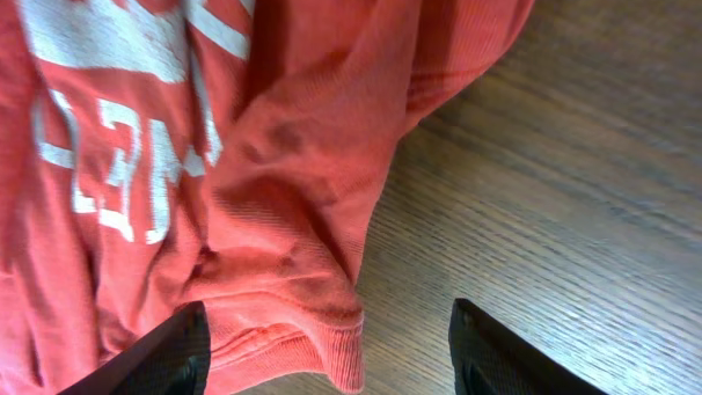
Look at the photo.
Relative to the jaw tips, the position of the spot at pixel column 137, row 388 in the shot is lower.
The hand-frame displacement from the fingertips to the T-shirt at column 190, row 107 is 3 centimetres to the left, 5 centimetres up and 2 centimetres forward.
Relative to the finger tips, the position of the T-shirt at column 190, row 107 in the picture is higher.
